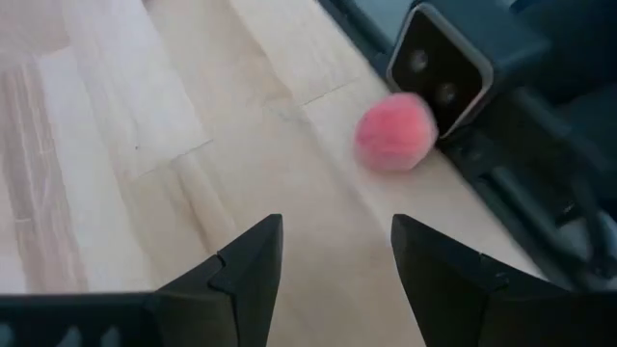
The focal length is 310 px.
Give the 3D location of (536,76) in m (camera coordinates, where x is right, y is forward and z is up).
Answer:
(0.078, 0.107, 0.035)

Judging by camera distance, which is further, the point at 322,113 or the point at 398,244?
the point at 322,113

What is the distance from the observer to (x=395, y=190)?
0.138 meters

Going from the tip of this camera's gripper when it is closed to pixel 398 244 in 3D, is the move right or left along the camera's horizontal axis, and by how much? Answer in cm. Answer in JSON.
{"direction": "right", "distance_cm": 1.8}

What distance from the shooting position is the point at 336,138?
149 mm

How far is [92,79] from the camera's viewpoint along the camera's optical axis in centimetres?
17.1

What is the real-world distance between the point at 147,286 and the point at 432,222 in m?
0.121

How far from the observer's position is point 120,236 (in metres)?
0.135

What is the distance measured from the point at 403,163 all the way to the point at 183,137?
104 mm

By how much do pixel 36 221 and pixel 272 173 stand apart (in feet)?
0.356

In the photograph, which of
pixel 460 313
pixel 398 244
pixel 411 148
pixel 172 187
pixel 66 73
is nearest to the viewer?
pixel 460 313

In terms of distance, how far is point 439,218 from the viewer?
0.132 metres

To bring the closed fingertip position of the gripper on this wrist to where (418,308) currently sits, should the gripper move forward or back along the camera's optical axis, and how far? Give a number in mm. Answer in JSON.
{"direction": "back", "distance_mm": 23}

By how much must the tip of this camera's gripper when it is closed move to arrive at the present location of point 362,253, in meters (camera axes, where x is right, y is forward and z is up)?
(0.011, 0.018, -0.013)

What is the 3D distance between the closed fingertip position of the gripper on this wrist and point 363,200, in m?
0.031

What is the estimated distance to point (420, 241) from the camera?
3.27 inches

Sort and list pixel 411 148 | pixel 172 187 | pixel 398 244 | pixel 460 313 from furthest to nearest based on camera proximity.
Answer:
pixel 172 187, pixel 411 148, pixel 398 244, pixel 460 313

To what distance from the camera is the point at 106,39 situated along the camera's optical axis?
0.183 m

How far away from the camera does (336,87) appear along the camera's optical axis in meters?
0.161

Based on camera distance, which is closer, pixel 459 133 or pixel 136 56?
pixel 459 133

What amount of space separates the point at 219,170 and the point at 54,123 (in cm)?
9.5

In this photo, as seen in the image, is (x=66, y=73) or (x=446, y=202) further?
(x=66, y=73)

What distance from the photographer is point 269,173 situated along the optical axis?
0.143 m

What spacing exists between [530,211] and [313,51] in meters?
0.130

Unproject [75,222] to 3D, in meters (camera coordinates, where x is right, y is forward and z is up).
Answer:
(-0.105, 0.138, -0.020)

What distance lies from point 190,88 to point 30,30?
11.8 cm

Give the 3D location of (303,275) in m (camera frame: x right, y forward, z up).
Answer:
(-0.003, 0.125, -0.040)
